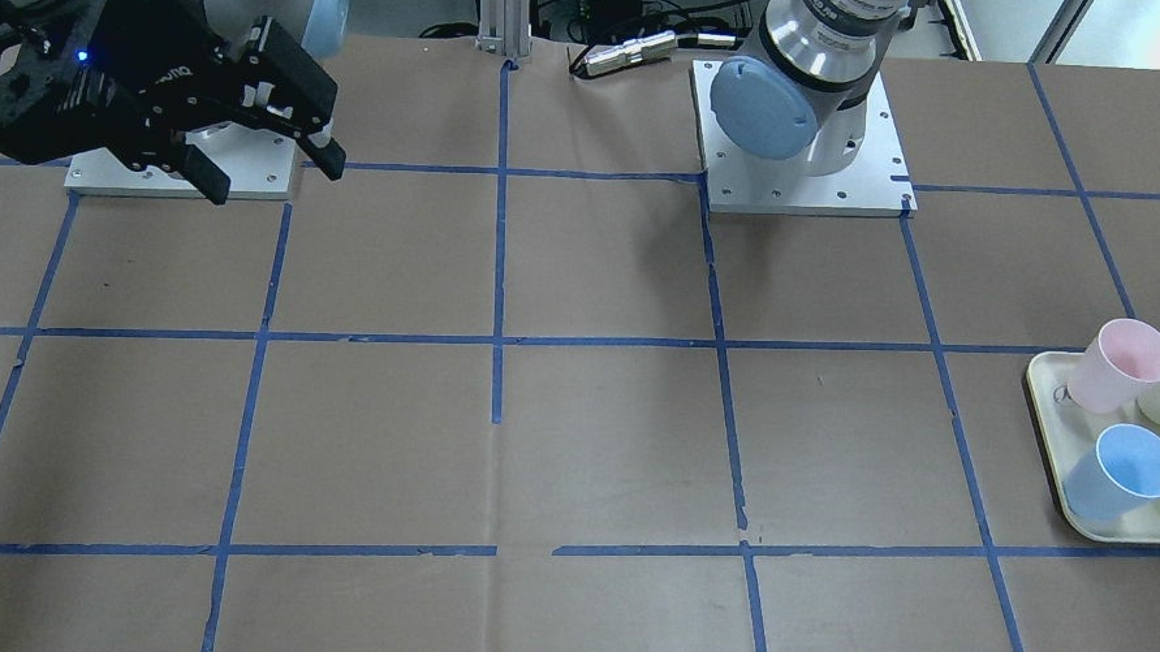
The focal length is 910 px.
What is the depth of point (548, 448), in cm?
90.5
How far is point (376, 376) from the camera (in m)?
0.94
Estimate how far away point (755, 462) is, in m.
0.91
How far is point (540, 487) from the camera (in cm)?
88.5
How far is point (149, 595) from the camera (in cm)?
81.4
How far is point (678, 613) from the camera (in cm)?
83.1
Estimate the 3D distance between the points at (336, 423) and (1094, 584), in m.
0.75
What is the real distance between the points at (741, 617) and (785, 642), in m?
0.04
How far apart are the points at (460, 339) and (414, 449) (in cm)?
13.9
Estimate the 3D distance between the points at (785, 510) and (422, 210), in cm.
53.0
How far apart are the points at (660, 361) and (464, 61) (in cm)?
50.5
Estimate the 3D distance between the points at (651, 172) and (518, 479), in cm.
43.8
